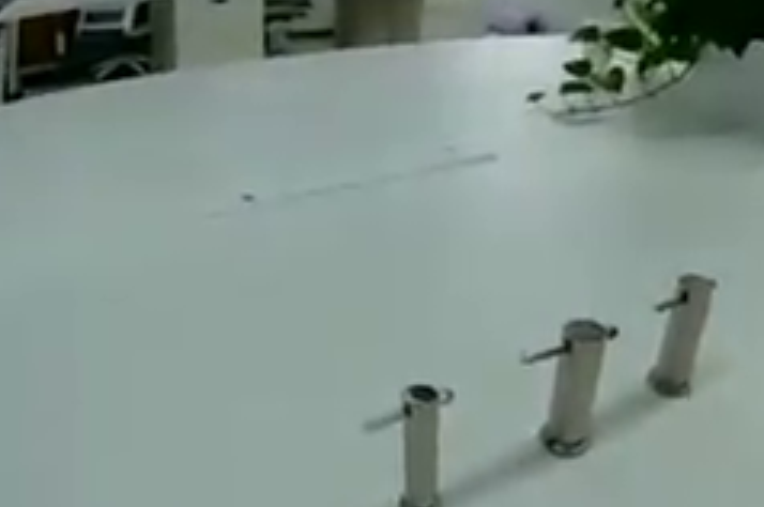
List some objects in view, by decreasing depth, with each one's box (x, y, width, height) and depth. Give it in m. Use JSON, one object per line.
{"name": "silver metal cylinder", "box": [648, 273, 68, 125], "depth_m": 0.351}
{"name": "silver metal cylinder", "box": [539, 318, 74, 141], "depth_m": 0.306}

